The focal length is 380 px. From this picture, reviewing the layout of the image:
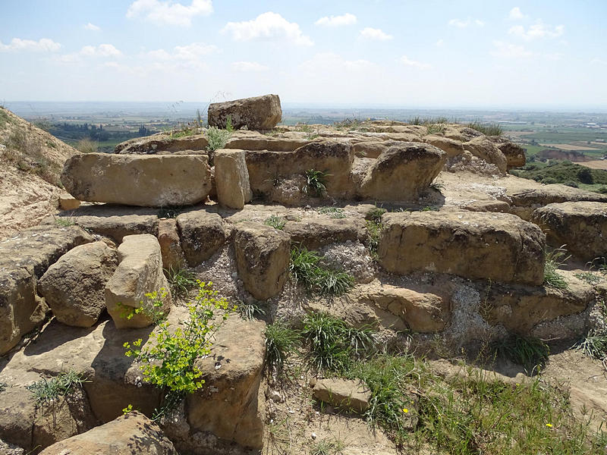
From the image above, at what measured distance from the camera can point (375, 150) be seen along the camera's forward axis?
22.2ft

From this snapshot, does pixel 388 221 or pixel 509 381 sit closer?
pixel 509 381

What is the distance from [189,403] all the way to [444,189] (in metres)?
5.14

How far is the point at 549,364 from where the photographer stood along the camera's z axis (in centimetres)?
431

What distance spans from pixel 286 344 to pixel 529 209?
15.2ft

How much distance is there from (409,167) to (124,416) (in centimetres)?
471

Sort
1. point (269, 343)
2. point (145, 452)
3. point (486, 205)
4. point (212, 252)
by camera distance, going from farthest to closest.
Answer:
point (486, 205)
point (212, 252)
point (269, 343)
point (145, 452)

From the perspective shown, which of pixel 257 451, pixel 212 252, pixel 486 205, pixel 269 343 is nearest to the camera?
pixel 257 451

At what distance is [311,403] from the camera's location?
372 centimetres

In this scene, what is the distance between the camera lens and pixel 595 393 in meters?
3.96

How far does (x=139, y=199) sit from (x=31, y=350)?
7.39 ft

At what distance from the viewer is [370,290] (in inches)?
181

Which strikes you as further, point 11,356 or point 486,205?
point 486,205

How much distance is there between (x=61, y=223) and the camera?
4.57 m

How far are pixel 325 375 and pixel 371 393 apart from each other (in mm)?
509

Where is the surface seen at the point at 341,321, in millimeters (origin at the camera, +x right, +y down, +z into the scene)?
(428, 1056, 4266)

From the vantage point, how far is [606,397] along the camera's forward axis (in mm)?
3902

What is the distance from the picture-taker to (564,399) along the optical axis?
12.5ft

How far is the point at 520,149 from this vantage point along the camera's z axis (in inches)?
336

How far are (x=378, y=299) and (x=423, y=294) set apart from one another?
0.52 meters

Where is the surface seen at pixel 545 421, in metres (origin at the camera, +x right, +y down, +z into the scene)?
(2.20, 1.77, 3.47)

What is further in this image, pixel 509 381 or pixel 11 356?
pixel 509 381

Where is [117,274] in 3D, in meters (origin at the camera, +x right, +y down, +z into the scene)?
(-1.64, 0.42, 3.38)
